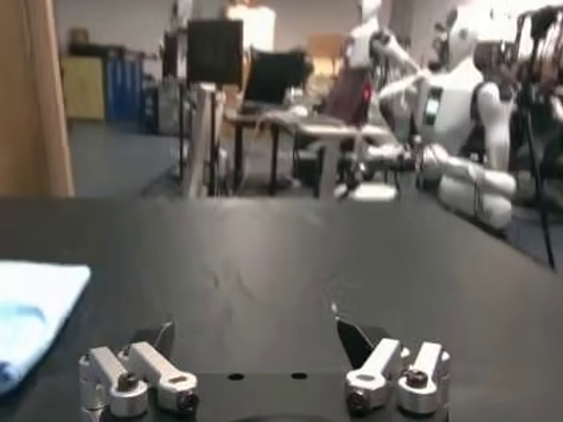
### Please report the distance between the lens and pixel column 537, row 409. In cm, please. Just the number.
36.9

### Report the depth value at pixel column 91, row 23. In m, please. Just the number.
6.151

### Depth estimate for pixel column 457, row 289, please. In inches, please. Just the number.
22.8

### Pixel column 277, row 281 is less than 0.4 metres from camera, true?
no

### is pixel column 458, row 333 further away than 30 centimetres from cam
yes

